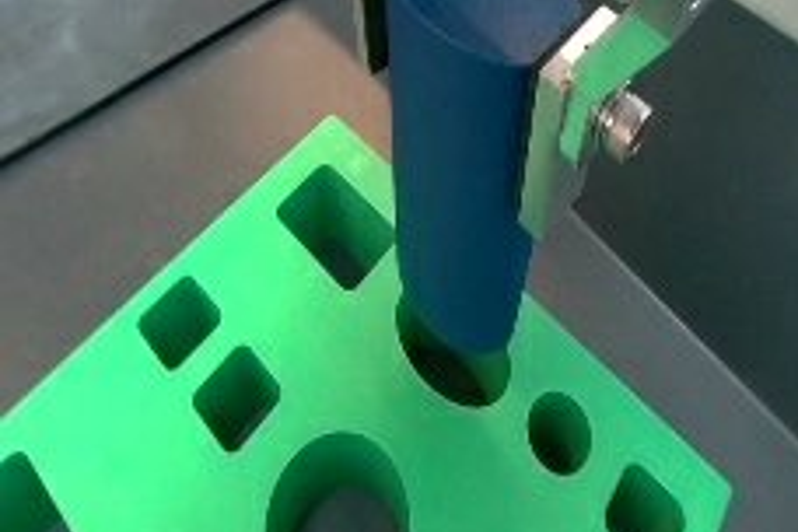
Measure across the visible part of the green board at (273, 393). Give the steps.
True size ≈ 24.3 cm
Edge pixels: (33, 393), (631, 393)
Size in pixels = 631 - 33 = 598 px
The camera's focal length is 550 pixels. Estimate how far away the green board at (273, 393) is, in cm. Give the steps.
Depth = focal length * true size / size in pixels = 550 * 24.3 / 598 = 22.3 cm
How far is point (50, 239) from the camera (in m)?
0.303
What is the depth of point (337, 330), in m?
0.236
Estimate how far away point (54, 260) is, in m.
0.297
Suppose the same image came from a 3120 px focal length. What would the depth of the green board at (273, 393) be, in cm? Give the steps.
Depth = focal length * true size / size in pixels = 3120 * 24.3 / 598 = 126.8 cm
